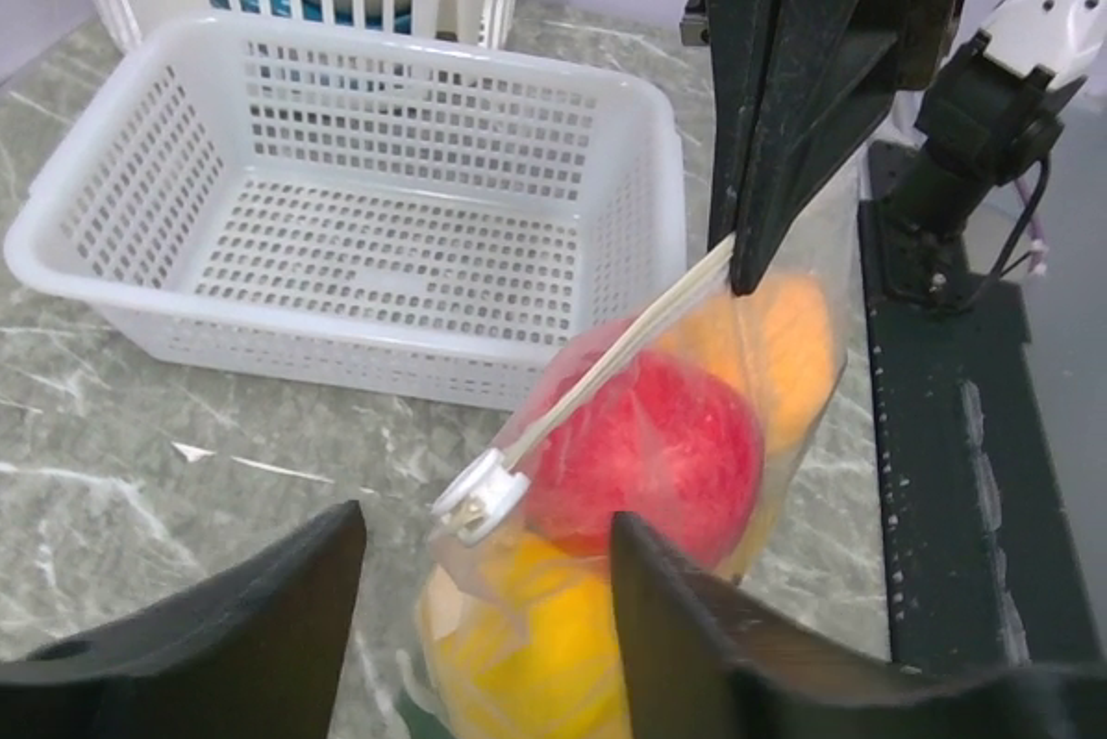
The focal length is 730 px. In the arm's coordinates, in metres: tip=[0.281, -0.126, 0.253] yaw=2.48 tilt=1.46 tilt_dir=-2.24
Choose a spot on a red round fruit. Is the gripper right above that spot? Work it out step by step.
Red round fruit: pixel (656, 447)
Spot straight below the gripper: (474, 633)
Gap right in the image: about 0.048 m
Gap up in the image: about 0.042 m
Image right, in the arm's axes = (cos(yaw), sin(yaw)) = (cos(2.48), sin(2.48)) = (-0.789, 0.614)
Image up, in the arm's axes = (-sin(yaw), cos(yaw)) = (-0.614, -0.789)
Move = gap right * image right + gap up * image up = 0.048 * (-0.789, 0.614) + 0.042 * (-0.614, -0.789) = (-0.064, -0.004) m
New position = tip + move = (0.281, -0.126) + (-0.064, -0.004) = (0.217, -0.130) m
Distance to move = sqrt((-0.064)^2 + (-0.004)^2) = 0.064 m
Lined up (within 0.02 m)? 0.064 >= 0.02, so no
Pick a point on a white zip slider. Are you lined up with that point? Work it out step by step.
White zip slider: pixel (480, 493)
Spot straight below the gripper: (474, 633)
Gap right in the image: about -0.001 m
Gap up in the image: about 0.024 m
Image right, in the arm's axes = (cos(yaw), sin(yaw)) = (cos(2.48), sin(2.48)) = (-0.789, 0.614)
Image up, in the arm's axes = (-sin(yaw), cos(yaw)) = (-0.614, -0.789)
Move = gap right * image right + gap up * image up = -0.001 * (-0.789, 0.614) + 0.024 * (-0.614, -0.789) = (-0.014, -0.020) m
New position = tip + move = (0.281, -0.126) + (-0.014, -0.020) = (0.267, -0.146) m
Distance to move = sqrt((-0.014)^2 + (-0.020)^2) = 0.024 m
Lined up (within 0.02 m)? 0.024 >= 0.02, so no
